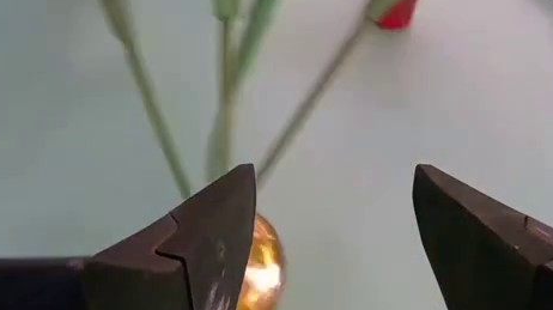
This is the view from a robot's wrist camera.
If the thin stem located at 164,137 tows the yellow vase located at 269,290 behind it, which way is the pair heading in the image, left or right? Return JSON.
=> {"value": "left"}
In image terms, which way, right or left, should the gripper shift to go from the thin stem located at 164,137 over to the yellow vase located at 269,290? Return JSON.
=> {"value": "right"}
If the thin stem located at 164,137 and the yellow vase located at 269,290 were towed in a line straight toward the camera, would the yellow vase located at 269,290 be in front? Return JSON.
=> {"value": "yes"}
If the picture were mirrored top-to-bottom, would the yellow vase located at 269,290 then sit nearer the bottom edge than the thin stem located at 164,137? Return JSON.
=> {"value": "no"}
Comparing closeness to the camera, which of these claims is accurate: the thin stem located at 164,137 is nearer or the yellow vase located at 269,290 is nearer? Return JSON.
=> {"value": "the yellow vase is nearer"}
